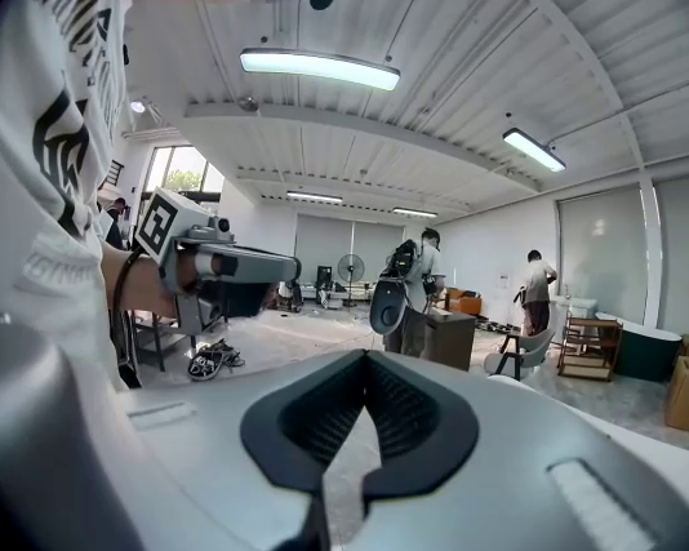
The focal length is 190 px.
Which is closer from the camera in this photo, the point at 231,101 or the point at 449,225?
the point at 231,101

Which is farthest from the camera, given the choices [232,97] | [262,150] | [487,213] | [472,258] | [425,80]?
[472,258]

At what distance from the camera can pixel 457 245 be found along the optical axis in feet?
16.311

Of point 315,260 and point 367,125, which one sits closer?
point 367,125

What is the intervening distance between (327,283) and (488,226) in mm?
4476

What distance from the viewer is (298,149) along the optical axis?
2755 mm

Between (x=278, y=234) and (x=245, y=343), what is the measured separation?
12.539ft

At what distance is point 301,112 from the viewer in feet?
5.802

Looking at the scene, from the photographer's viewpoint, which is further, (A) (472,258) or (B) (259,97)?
(A) (472,258)

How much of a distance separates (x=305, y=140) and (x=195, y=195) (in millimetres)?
5539

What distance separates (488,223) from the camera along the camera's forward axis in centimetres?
390.1

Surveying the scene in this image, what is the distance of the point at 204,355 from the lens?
1.947 metres

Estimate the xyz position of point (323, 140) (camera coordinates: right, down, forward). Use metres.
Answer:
(-0.346, -1.949, 2.450)

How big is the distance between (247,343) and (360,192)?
3539 millimetres

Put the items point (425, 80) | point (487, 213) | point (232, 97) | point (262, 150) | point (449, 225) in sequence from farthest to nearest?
point (449, 225), point (487, 213), point (262, 150), point (232, 97), point (425, 80)

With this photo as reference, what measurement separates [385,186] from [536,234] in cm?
332.9

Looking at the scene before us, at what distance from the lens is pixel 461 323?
1599mm

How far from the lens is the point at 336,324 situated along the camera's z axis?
12.560 feet

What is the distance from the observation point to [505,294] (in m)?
3.362

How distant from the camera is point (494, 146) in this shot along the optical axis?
6.062 feet

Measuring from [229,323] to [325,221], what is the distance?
11.961ft

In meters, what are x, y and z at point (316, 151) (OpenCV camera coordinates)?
(-0.487, -1.994, 2.807)

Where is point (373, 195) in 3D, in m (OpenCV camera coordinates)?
(0.623, -1.760, 4.032)
